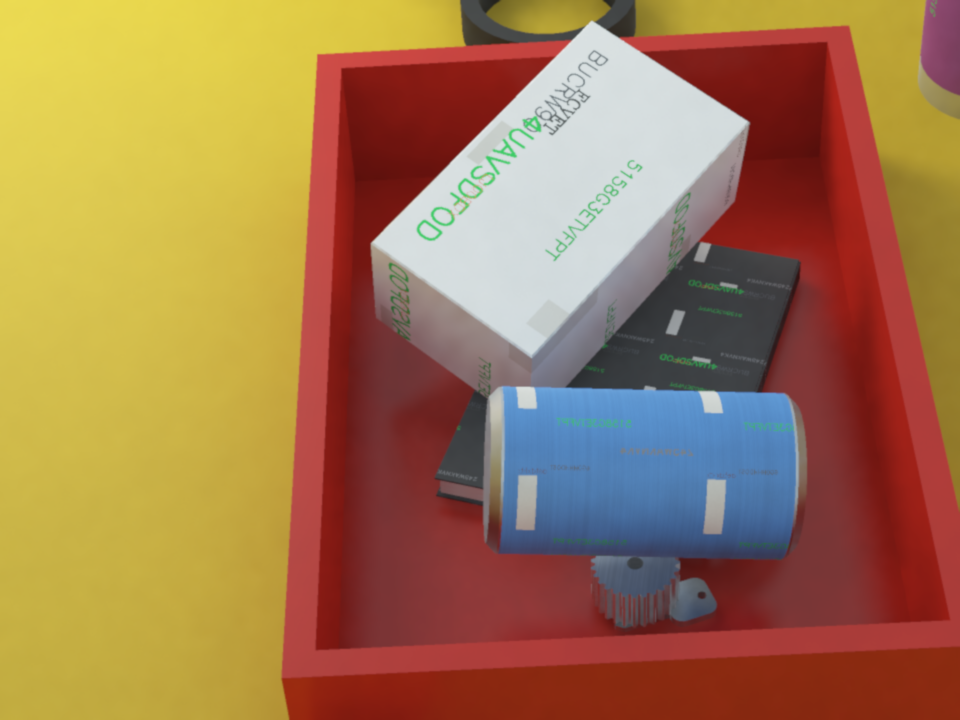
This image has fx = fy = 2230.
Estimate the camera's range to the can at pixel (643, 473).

85.1 centimetres

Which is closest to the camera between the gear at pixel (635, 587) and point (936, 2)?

The gear at pixel (635, 587)

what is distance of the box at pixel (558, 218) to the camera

96.4 centimetres

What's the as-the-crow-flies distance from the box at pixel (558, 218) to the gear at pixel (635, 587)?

16.7 centimetres

